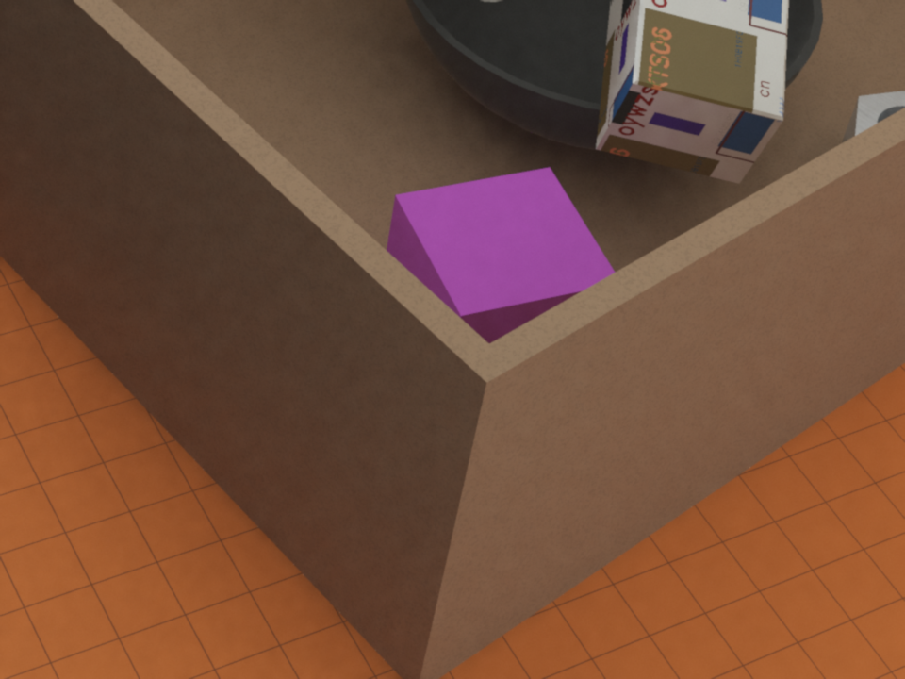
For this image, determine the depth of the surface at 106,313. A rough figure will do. The surface at 106,313 lies at roughly 558mm from the camera.
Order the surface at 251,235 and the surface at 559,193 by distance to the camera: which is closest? Measured from the camera, the closer of the surface at 251,235 and the surface at 559,193 is the surface at 251,235.
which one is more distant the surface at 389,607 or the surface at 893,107 Looking at the surface at 389,607 and the surface at 893,107, the one further back is the surface at 893,107.
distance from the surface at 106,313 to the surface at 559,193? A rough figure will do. distance from the surface at 106,313 to the surface at 559,193 is roughly 133mm
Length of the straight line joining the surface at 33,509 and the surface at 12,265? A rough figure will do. From the surface at 33,509 to the surface at 12,265 it is 90mm.
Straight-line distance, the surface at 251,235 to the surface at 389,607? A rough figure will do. The distance of the surface at 251,235 from the surface at 389,607 is about 101mm.
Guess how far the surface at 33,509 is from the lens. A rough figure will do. In camera coordinates, the surface at 33,509 has a depth of 537mm.
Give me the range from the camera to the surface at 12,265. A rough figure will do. The camera sees the surface at 12,265 at a depth of 594mm.
